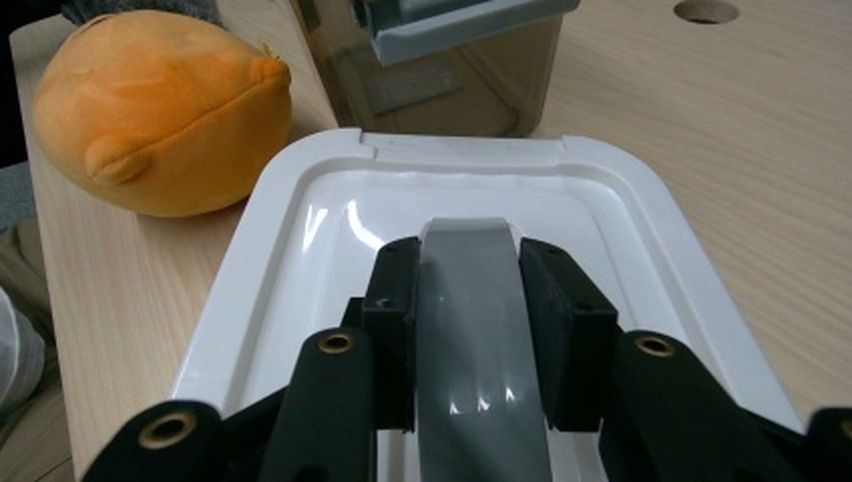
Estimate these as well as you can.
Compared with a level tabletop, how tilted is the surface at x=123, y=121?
roughly 29 degrees
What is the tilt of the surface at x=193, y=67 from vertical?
roughly 58 degrees
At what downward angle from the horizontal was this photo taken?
roughly 50 degrees
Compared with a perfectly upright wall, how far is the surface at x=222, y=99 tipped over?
roughly 34 degrees
